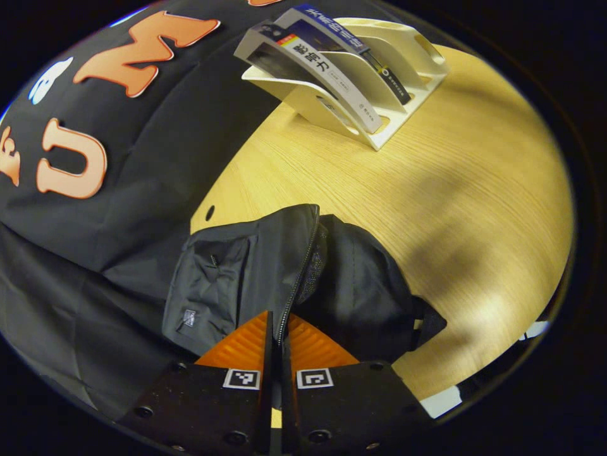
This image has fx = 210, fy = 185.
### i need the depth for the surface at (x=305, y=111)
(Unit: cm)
about 31.5 centimetres

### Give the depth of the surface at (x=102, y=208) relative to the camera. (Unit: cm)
about 44.7 centimetres

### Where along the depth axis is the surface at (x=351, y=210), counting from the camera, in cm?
about 25.8 centimetres

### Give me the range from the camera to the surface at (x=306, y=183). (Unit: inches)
about 13.1 inches

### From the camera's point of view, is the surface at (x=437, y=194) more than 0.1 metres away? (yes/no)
yes

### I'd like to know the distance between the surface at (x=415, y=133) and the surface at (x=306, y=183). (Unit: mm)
about 201 millimetres

